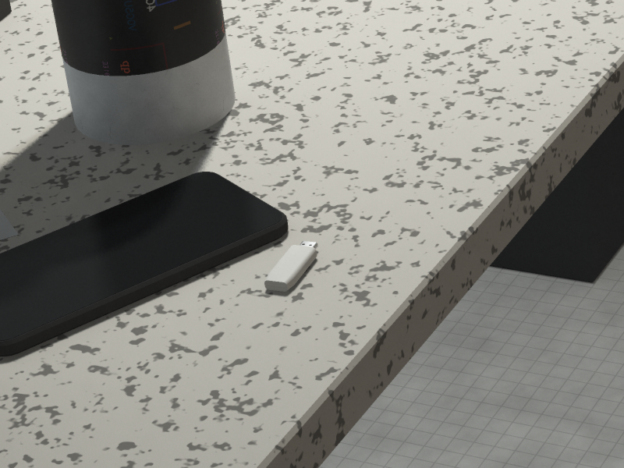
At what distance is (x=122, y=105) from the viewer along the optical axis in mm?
1094

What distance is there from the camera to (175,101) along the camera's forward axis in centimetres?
109.5

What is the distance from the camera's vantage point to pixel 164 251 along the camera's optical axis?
3.223 feet

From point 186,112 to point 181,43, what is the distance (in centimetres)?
3.9

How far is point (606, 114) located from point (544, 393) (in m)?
1.09

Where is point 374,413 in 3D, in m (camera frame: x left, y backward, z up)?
(-0.065, -2.185, -0.186)

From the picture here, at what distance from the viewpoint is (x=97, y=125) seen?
1108 millimetres

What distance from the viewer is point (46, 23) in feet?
4.14

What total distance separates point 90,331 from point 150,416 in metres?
0.08

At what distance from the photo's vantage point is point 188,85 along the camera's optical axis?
109.5 cm

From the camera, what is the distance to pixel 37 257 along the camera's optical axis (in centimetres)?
99.2

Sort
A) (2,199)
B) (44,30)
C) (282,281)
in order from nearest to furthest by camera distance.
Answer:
(282,281) < (2,199) < (44,30)

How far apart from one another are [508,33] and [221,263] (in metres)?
0.27

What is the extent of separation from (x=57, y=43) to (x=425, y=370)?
1.07m

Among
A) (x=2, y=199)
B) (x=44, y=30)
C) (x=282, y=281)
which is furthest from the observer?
(x=44, y=30)

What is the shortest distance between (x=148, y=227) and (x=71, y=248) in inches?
1.51

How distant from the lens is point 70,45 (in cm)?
109.4

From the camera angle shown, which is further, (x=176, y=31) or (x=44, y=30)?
(x=44, y=30)

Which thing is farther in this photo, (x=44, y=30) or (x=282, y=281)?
(x=44, y=30)

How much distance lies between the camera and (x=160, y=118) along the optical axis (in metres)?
1.10

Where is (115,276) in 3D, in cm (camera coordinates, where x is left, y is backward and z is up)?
(9.0, -96.7, -2.0)

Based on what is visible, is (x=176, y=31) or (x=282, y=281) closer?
(x=282, y=281)

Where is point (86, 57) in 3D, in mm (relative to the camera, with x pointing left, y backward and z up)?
(117, -1088, 91)
